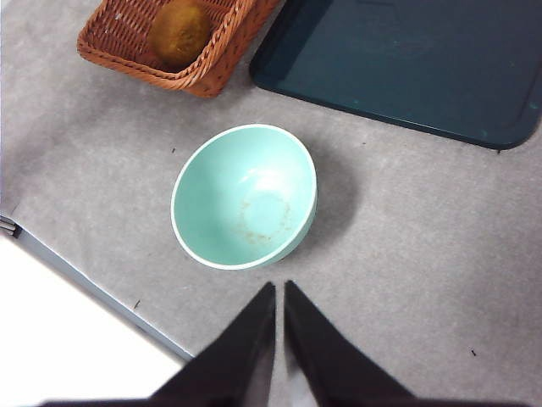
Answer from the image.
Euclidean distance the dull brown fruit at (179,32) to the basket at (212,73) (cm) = 6.8
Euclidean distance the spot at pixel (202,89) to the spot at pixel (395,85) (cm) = 18.9
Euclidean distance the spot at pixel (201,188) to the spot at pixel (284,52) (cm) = 18.0
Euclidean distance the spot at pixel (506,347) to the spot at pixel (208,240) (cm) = 22.4
